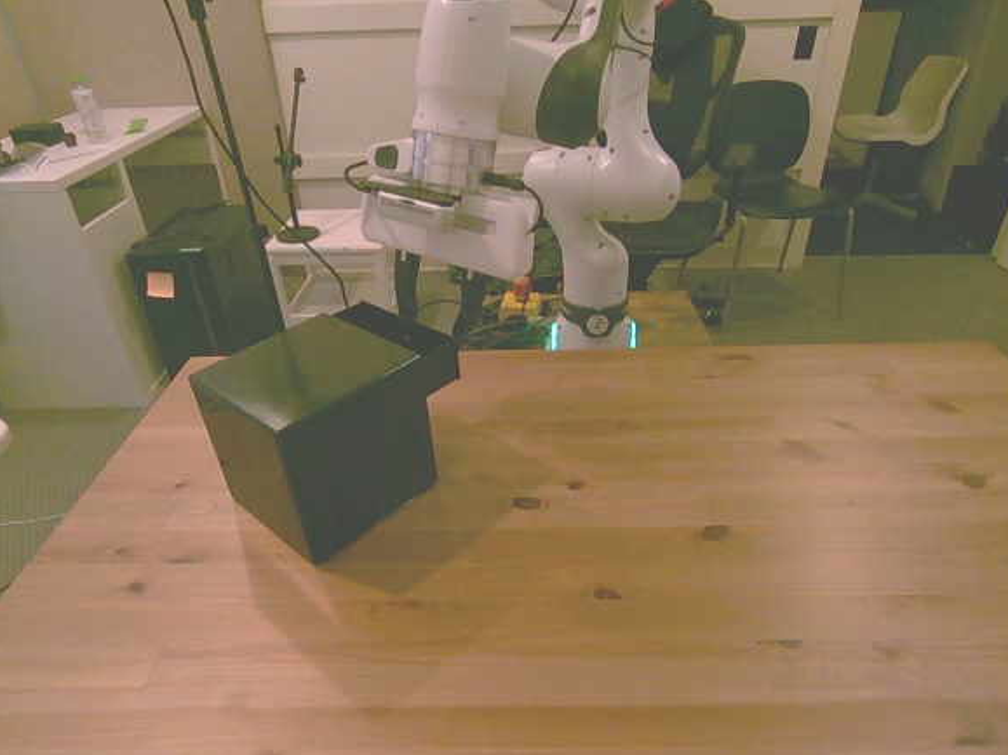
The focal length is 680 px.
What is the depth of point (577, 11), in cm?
78.1
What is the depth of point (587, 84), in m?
0.66
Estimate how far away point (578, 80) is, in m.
0.66
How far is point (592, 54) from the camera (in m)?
0.66
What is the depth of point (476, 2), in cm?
59.4
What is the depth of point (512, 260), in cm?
66.2
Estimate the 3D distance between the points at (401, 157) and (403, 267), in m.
0.12
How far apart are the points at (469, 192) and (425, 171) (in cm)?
4.7
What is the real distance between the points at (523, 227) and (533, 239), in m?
0.03
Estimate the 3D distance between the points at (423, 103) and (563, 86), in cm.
13.7
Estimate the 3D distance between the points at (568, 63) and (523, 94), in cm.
5.2
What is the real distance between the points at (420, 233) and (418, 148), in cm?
8.8
